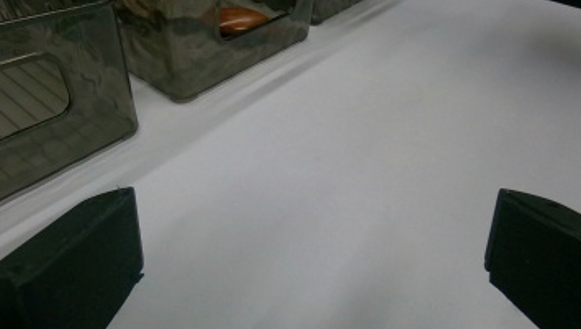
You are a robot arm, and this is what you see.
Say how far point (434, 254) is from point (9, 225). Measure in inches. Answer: 8.0 in
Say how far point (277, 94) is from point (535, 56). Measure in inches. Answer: 10.7 in
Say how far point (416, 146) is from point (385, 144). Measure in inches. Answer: 0.8 in
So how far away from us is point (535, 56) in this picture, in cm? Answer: 35.4 cm
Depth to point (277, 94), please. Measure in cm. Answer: 25.8 cm
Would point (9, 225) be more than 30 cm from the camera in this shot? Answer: No
